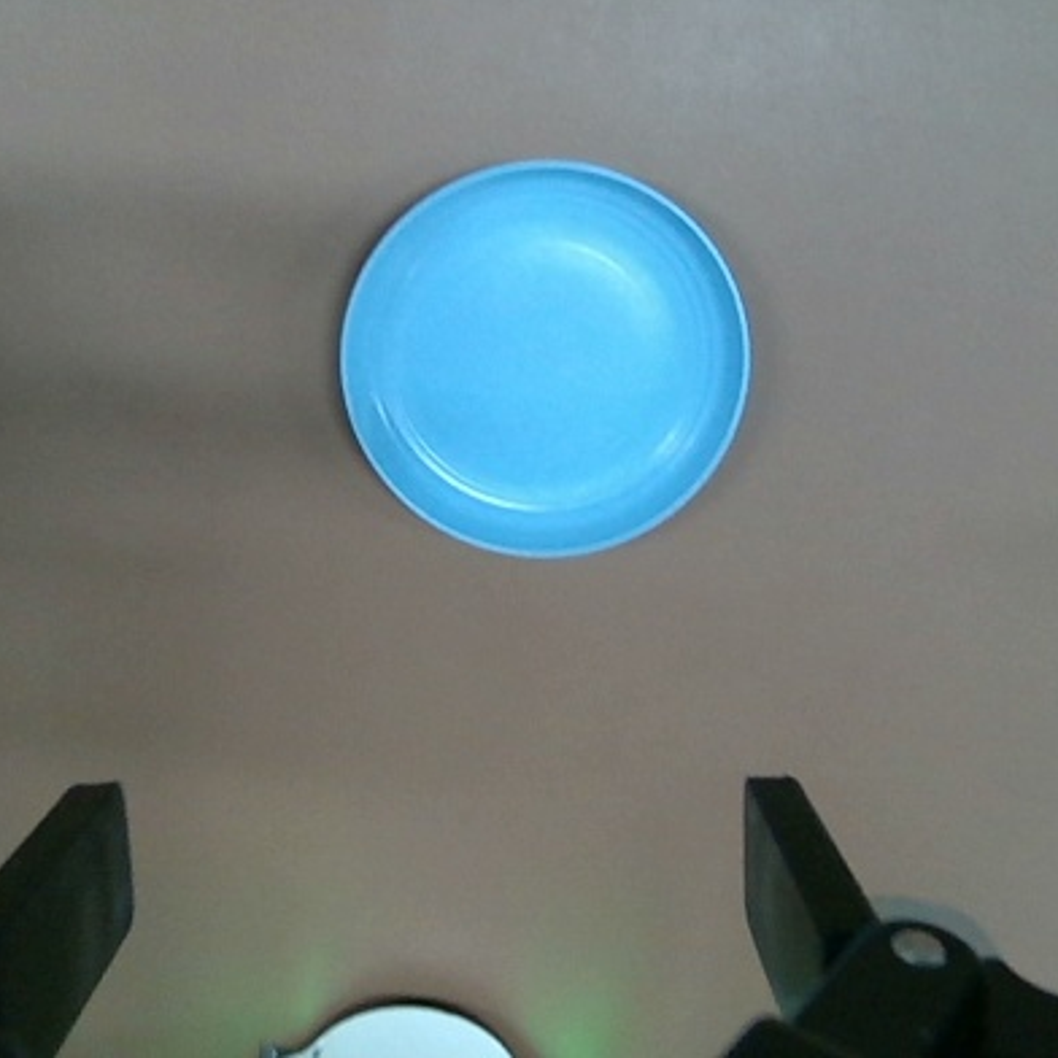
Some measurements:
How wide must the gripper open to fit around the blue plate?
=> About 197 mm
